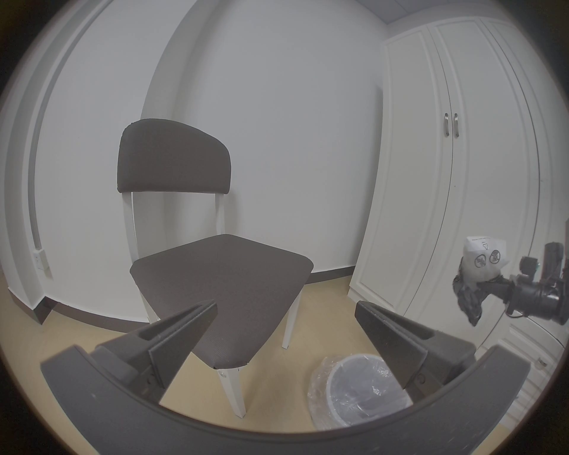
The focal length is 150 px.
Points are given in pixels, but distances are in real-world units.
The distance of the spot at pixel (x=354, y=206) from the spot at pixel (x=146, y=250) is about 118 centimetres.
The direct distance between the spot at pixel (x=320, y=123) and the spot at pixel (x=168, y=179) works out to 81 centimetres.
The camera's distance to the spot at pixel (x=146, y=250) comes out to 43 centimetres.
Seen from the camera, the spot at pixel (x=354, y=206) lies at a depth of 103 centimetres.
Taking depth into account, the spot at pixel (x=383, y=246) and the spot at pixel (x=358, y=200) are 42 centimetres apart.
Along the camera's viewing axis, the spot at pixel (x=358, y=200) is 103 centimetres out.
Between the spot at pixel (x=383, y=246) and the spot at pixel (x=168, y=179), the one lying at greater depth is the spot at pixel (x=383, y=246).
